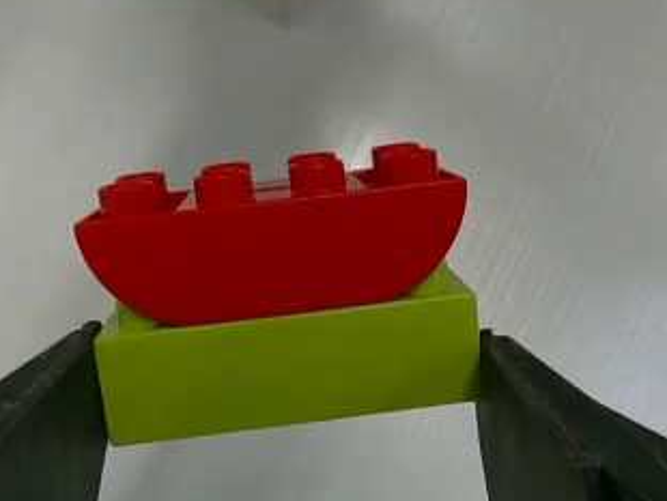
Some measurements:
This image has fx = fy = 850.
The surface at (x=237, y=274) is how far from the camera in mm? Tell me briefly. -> The camera depth at the surface at (x=237, y=274) is 137 millimetres.
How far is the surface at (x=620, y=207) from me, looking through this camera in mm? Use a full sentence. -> Along the camera's viewing axis, the surface at (x=620, y=207) is 338 millimetres out.
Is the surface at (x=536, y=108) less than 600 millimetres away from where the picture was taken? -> Yes
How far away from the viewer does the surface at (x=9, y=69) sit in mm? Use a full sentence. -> Looking through the camera, the surface at (x=9, y=69) is about 331 millimetres away.
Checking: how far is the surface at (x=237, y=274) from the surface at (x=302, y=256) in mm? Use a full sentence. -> The surface at (x=237, y=274) and the surface at (x=302, y=256) sit about 11 millimetres from each other.
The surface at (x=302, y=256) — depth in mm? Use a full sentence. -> The surface at (x=302, y=256) lies at roughly 137 millimetres from the camera.
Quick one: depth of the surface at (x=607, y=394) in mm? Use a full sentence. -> From where the picture was taken, the surface at (x=607, y=394) is about 326 millimetres away.
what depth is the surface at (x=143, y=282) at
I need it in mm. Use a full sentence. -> The picture puts the surface at (x=143, y=282) at a depth of 137 millimetres.
